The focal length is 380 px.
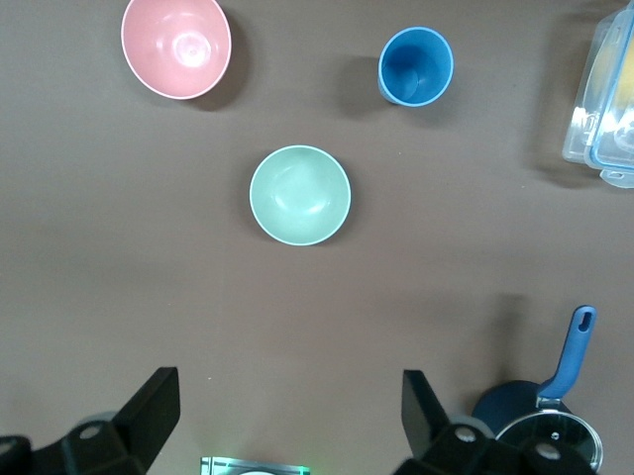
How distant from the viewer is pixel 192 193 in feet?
1.86

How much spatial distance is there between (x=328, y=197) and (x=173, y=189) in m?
0.23

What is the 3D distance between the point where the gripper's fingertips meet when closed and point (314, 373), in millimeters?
500

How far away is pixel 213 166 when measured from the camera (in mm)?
558

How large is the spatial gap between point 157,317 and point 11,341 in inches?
9.94

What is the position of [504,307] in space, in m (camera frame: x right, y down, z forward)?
(0.292, 0.108, 0.602)

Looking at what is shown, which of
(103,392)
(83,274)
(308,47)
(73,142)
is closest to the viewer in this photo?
(308,47)

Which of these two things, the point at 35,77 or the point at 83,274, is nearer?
the point at 35,77

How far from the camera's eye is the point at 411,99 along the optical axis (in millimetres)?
508

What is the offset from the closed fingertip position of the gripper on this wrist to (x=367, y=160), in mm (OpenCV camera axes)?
(79, -173, 390)

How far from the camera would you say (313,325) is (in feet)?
2.02

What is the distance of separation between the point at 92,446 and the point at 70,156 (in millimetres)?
576

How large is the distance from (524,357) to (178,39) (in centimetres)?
70.6

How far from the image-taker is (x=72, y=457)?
96 mm

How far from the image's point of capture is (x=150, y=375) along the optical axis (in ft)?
2.10

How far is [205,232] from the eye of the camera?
1.907ft

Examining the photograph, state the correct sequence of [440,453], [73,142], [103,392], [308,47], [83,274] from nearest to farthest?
[440,453] → [308,47] → [73,142] → [83,274] → [103,392]

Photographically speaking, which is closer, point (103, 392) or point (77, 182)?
point (77, 182)

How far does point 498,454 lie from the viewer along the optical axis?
4.02 inches

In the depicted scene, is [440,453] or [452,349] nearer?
[440,453]

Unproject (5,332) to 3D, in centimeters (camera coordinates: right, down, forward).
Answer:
(-51.6, 15.3, 62.4)

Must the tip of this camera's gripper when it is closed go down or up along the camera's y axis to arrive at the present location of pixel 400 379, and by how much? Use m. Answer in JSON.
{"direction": "down", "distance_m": 0.174}

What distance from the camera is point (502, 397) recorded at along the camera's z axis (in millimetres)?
601

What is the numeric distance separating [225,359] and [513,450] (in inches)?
23.03

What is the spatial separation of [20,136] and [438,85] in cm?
58.2

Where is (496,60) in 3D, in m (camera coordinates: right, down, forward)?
(0.241, -0.243, 0.517)

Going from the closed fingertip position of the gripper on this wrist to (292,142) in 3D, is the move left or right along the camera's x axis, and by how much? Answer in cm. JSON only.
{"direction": "left", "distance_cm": 2.8}
